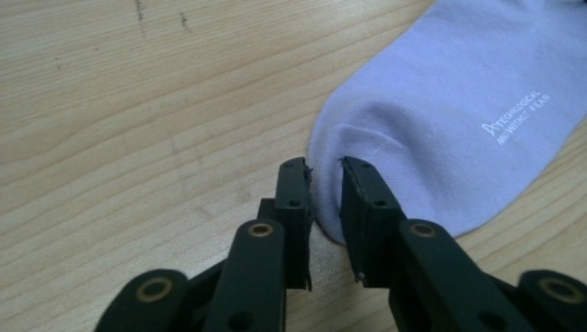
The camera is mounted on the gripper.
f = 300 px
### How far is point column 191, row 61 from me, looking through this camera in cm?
14.4 cm

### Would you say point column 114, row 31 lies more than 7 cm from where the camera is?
yes

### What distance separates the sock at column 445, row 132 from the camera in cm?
11.8 cm

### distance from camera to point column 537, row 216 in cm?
11.2 cm

